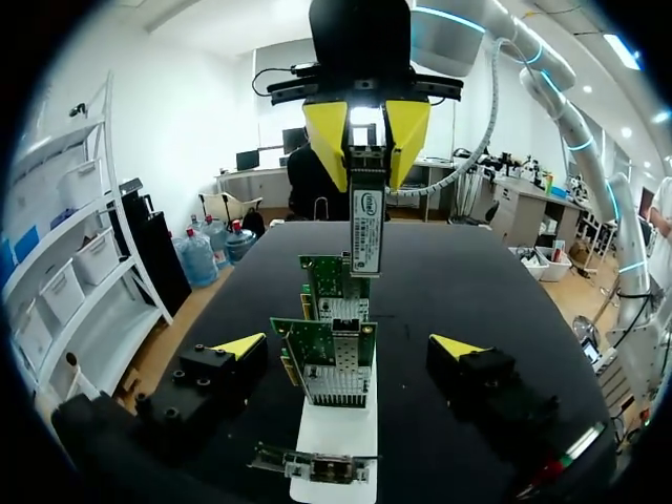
**Question:** How far is pixel (340, 414) from me, looking through this camera in centimeters? Round it.
**Answer:** Looks like 19 cm.

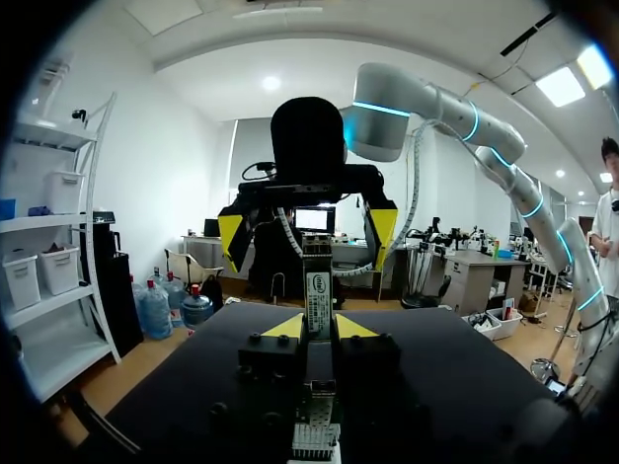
**Question:** How far is the module at (318, 282) from me, looking through this camera in centimeters? Round it.
**Answer:** Looks like 11 cm.

